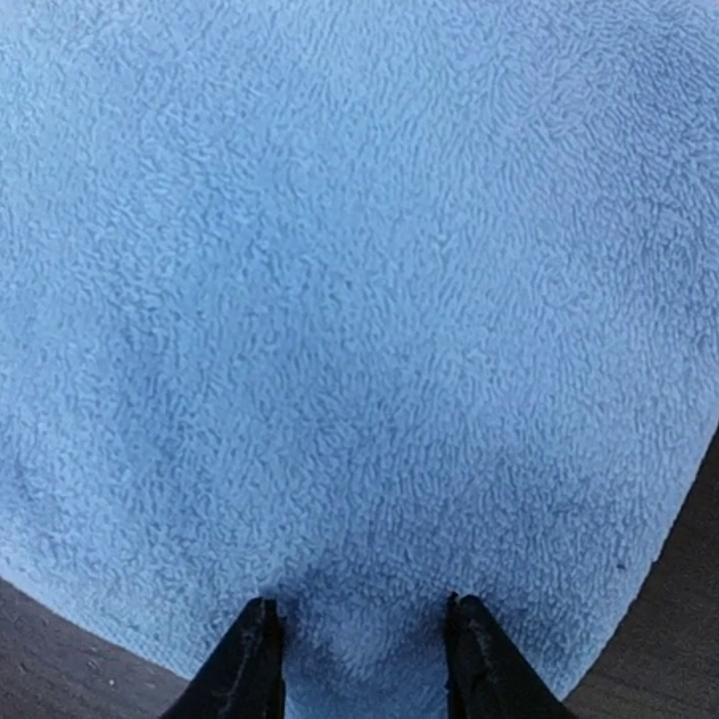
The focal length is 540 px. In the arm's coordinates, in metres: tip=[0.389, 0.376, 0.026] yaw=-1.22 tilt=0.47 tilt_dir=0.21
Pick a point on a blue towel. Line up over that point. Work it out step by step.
Blue towel: pixel (320, 282)
Going straight down, the gripper lands at: (366, 622)
Offset right in the image ≈ -0.008 m
Offset up in the image ≈ 0.063 m
Image right, in the arm's axes = (cos(yaw), sin(yaw)) = (cos(-1.22), sin(-1.22)) = (0.344, -0.939)
Image up, in the arm's axes = (-sin(yaw), cos(yaw)) = (0.939, 0.344)
Move = offset right · image right + offset up · image up = -0.008 · (0.344, -0.939) + 0.063 · (0.939, 0.344) = (0.056, 0.029) m
New position = tip + move = (0.389, 0.376) + (0.056, 0.029) = (0.445, 0.405) m
Distance to move = √(0.056² + 0.029²) = 0.063 m
Lined up before moving (within 0.02 m)? 0.063 ≥ 0.02, so no
